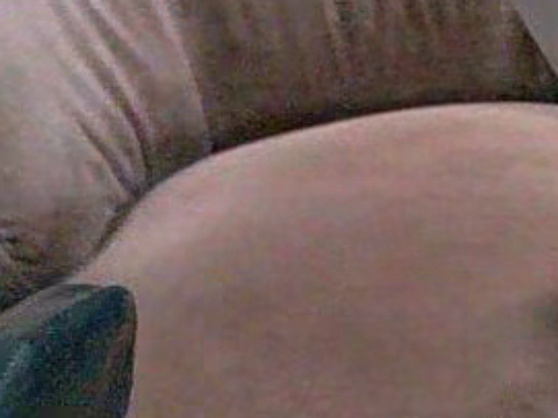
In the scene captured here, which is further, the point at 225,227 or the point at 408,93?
the point at 408,93

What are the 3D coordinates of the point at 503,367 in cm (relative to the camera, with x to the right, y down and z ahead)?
(12.2, 8.6, 44.5)

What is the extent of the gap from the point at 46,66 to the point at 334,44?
273 millimetres

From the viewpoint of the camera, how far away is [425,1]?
764 millimetres

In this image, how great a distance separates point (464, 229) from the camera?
0.55 m

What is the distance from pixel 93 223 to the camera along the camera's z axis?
62.8 cm

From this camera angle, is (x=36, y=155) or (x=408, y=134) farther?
(x=408, y=134)

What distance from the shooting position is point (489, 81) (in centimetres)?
79.8

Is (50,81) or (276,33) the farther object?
(276,33)

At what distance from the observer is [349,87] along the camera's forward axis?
782 mm

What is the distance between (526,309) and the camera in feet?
1.56

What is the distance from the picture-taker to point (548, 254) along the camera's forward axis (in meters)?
0.52

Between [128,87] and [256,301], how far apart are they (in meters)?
0.25

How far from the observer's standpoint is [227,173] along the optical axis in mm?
707

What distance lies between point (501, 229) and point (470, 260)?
0.04m

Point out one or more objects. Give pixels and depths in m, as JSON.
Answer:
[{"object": "sofa seat", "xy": [357, 344], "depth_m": 0.470}]

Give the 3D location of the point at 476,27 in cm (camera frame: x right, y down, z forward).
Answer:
(18.5, -16.8, 77.5)

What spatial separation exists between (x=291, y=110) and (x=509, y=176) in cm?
23.4
